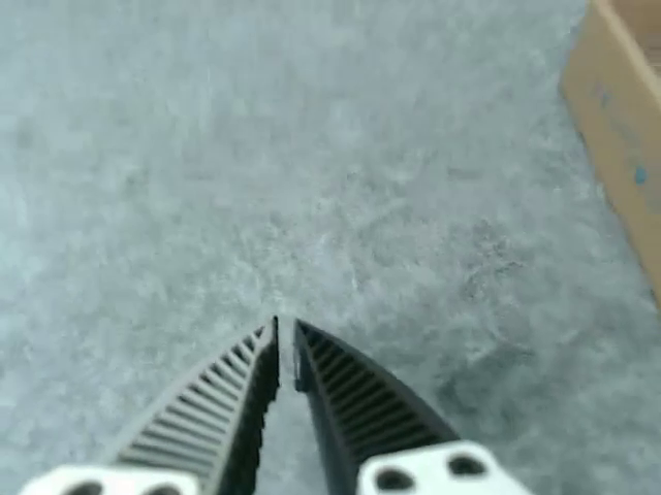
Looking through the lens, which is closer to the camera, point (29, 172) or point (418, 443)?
point (418, 443)

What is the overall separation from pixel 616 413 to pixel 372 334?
89 mm

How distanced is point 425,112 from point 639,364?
143 mm

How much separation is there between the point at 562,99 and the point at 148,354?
225 millimetres

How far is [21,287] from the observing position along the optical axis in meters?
0.21

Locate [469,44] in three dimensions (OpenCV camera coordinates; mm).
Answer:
(76, -112, 253)

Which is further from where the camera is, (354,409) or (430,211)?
(430,211)

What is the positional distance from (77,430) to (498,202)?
7.64 inches

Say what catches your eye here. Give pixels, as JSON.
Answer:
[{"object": "box wall", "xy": [621, 133]}]

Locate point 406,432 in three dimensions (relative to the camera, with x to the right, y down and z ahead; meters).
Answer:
(0.014, 0.033, 0.086)

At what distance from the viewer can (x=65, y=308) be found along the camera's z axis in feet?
0.66

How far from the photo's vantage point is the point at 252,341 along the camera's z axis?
116 mm

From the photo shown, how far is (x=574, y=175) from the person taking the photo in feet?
0.69

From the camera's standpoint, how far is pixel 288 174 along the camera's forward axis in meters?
0.22

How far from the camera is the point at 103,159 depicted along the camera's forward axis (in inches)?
9.38

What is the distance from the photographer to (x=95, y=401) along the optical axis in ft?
0.60

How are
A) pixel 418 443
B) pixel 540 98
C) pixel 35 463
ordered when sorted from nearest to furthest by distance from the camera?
pixel 418 443 → pixel 35 463 → pixel 540 98

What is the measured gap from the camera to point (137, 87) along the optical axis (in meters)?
0.26
